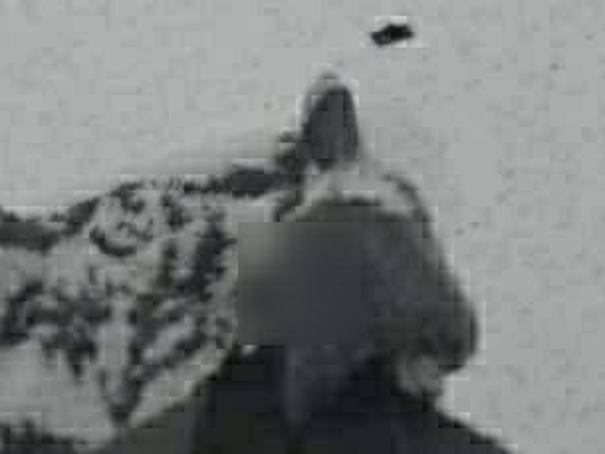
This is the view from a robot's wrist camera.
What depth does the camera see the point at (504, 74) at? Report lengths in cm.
39.0

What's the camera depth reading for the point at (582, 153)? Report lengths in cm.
37.1

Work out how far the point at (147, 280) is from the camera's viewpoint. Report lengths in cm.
36.6

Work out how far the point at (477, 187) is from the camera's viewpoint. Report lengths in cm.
37.3

